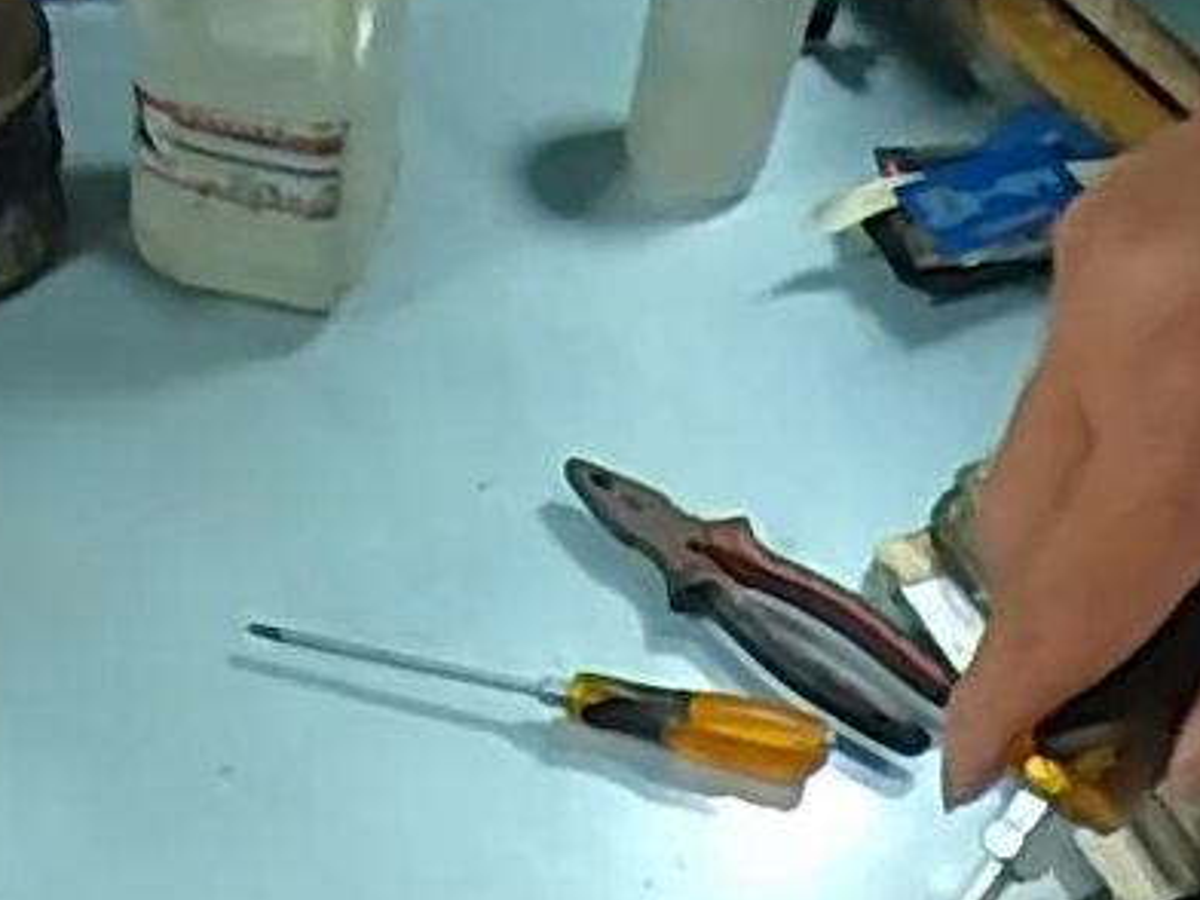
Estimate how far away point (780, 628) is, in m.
0.822
